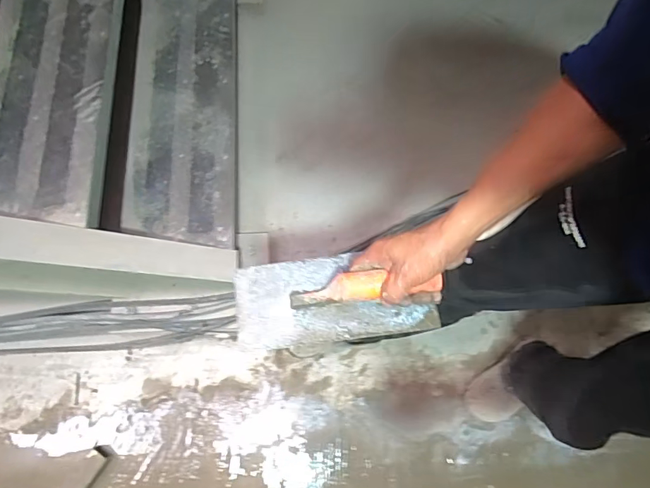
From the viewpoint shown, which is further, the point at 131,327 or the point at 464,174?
the point at 464,174

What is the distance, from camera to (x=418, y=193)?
143.0 cm

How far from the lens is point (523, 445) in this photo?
42.26 inches

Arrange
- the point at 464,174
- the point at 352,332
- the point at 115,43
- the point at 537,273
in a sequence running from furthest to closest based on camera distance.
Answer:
1. the point at 464,174
2. the point at 115,43
3. the point at 537,273
4. the point at 352,332

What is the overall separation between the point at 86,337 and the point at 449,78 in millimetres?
1386

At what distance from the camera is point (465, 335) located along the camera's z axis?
1.161 m

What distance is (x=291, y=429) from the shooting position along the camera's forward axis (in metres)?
1.038

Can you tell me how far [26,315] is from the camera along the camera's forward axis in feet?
3.504

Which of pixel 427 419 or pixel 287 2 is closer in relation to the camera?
pixel 427 419

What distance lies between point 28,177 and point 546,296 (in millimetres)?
1000

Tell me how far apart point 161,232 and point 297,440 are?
60.4 cm

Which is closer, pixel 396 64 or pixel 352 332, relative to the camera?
pixel 352 332

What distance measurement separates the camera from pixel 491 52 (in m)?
1.456

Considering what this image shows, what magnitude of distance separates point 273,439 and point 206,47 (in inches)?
42.16

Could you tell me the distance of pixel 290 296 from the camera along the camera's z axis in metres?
0.533

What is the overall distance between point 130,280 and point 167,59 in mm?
636

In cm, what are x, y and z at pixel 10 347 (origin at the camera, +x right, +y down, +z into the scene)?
(-80.1, 26.3, 104.9)

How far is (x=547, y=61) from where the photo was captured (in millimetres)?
1442

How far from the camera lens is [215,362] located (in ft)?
3.551

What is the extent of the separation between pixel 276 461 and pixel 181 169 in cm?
75.5

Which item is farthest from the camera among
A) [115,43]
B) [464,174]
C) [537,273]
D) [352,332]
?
[464,174]

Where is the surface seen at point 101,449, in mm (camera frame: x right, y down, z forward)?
(-523, 478, 972)

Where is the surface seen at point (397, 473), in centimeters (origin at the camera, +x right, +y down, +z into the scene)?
(17.0, 54.7, 102.7)
